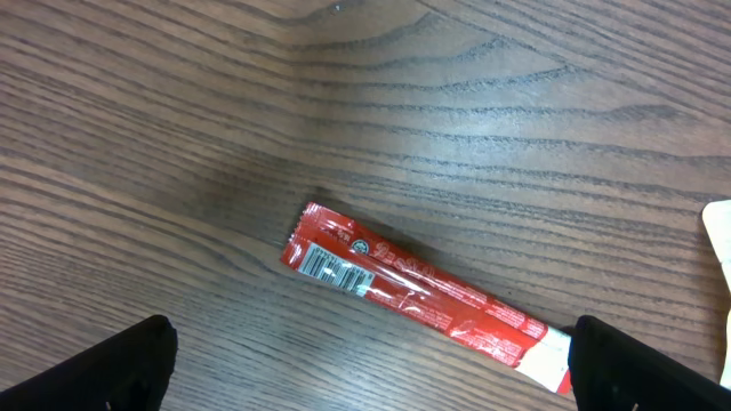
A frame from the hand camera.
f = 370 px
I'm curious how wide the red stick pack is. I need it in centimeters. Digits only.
2.6
